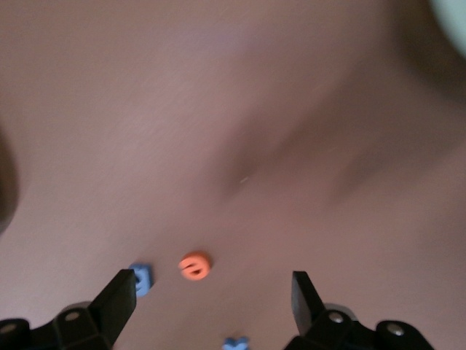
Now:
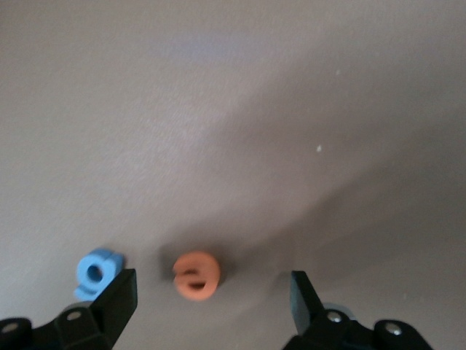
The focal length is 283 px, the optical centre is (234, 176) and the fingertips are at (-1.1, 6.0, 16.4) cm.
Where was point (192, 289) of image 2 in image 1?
[194, 274]
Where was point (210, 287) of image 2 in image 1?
[205, 271]
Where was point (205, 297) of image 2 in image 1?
[203, 277]
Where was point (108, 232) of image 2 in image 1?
[138, 249]
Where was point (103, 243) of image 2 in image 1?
[136, 258]
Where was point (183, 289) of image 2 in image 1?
[187, 275]
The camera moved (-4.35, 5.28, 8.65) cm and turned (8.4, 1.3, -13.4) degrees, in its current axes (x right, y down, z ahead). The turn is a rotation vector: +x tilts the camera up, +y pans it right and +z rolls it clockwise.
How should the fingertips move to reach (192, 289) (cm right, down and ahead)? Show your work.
In image 1: (194, 274)
Lens distortion: small
With the camera's turn undone = (194, 274) rotated by (-8.4, -1.3, 13.4) degrees = (157, 310)
Shift in x = 157 - 192 = -35 px
Pixels from centre = 157 - 234 = -77 px
Depth = (focal length * move right - pixels from centre * move ahead) / shift = (283 * (-4.35) - (-77) * 8.65) / (-35) = (-1231.05 - (-666.05)) / (-35) = -565 / (-35) = 16.1 cm
Right of the camera = (x - centre x) * depth / focal length = (192 - 234) * 16.1 / 283 = -2.4 cm
Down from the camera = (y - centre y) * depth / focal length = (289 - 176) * 16.1 / 283 = 6.4 cm
Offset = (right, down, depth) - fingertips = (-2.4, 6.4, 16.1) - (-1.1, 6.0, 16.4) = (-1.3, 0.4, -0.3) cm
Between the fingers? yes
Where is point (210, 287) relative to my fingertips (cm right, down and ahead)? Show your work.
In image 1: (205, 271)
Lens distortion: small
With the camera's turn undone = (205, 271) rotated by (-8.4, -1.3, 13.4) degrees = (169, 309)
Shift in x = 169 - 210 = -41 px
Pixels from centre = 169 - 234 = -65 px
Depth = (focal length * move right - pixels from centre * move ahead) / shift = (283 * (-4.35) - (-65) * 8.65) / (-41) = (-1231.05 - (-562.25)) / (-41) = -668.8 / (-41) = 16.3 cm
Right of the camera = (x - centre x) * depth / focal length = (210 - 234) * 16.3 / 283 = -1.4 cm
Down from the camera = (y - centre y) * depth / focal length = (287 - 176) * 16.3 / 283 = 6.4 cm
Offset = (right, down, depth) - fingertips = (-1.4, 6.4, 16.3) - (-1.1, 6.0, 16.4) = (-0.3, 0.4, -0.1) cm
Between the fingers? yes
